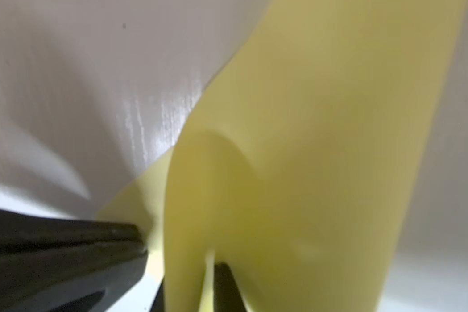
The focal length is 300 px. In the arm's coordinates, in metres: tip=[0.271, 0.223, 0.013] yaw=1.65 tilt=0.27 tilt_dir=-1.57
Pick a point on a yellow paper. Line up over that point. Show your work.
Yellow paper: at (277, 161)
Where the gripper would land: (193, 286)
Offset right in the picture ≈ 0.021 m
Offset up in the picture ≈ 0.045 m
Picture right, in the arm's axes = (cos(yaw), sin(yaw)) = (cos(1.65), sin(1.65)) = (-0.079, 0.997)
Picture up, in the arm's axes = (-sin(yaw), cos(yaw)) = (-0.997, -0.079)
Move = offset right × picture right + offset up × picture up = 0.021 × (-0.079, 0.997) + 0.045 × (-0.997, -0.079) = (-0.047, 0.017) m
New position = tip + move = (0.271, 0.223) + (-0.047, 0.017) = (0.224, 0.240) m
Distance to move = √((-0.047)² + 0.017²) = 0.050 m
Lined up to begin with (within 0.02 m)? 0.050 ≥ 0.02, so no
